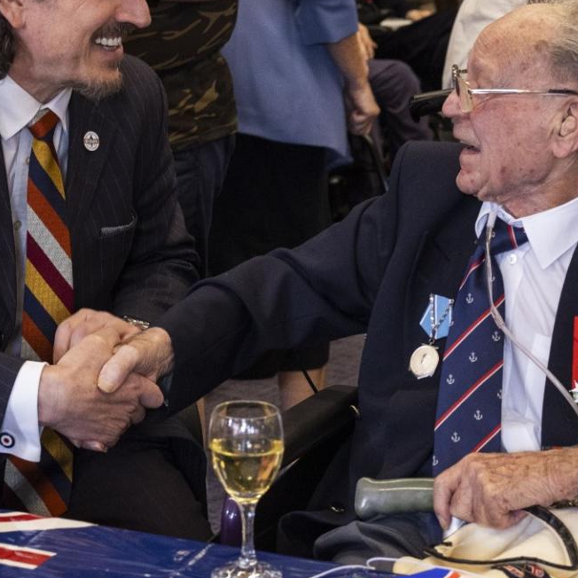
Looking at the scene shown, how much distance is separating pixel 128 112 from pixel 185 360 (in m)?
0.52

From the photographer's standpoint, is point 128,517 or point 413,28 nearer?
point 128,517

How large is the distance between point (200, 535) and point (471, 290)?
63 cm

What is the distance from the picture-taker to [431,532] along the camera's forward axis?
7.11 feet

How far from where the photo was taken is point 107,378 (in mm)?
2213

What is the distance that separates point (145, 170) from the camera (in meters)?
2.62

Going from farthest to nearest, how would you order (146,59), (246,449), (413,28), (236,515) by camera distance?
(413,28), (146,59), (236,515), (246,449)

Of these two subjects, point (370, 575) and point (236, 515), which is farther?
point (236, 515)

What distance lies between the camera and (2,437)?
2.25 metres

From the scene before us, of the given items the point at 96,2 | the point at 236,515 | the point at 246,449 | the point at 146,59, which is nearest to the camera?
the point at 246,449

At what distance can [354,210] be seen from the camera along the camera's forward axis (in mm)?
2515

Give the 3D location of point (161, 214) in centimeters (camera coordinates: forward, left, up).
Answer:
(268, 25, 15)

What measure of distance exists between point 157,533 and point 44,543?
0.66m

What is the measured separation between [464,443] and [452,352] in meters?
0.15

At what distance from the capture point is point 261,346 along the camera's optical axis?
2.46 meters

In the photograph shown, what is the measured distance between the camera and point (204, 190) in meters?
3.16

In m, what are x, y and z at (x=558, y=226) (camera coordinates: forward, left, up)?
(2.27, -0.45, 0.10)

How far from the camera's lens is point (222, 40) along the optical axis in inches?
122

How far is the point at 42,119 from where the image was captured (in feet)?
7.96

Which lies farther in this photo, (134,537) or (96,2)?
(96,2)

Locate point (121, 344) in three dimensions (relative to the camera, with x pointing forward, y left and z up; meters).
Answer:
(2.32, 0.29, -0.09)

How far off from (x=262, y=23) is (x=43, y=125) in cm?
140

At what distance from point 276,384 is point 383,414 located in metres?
2.24
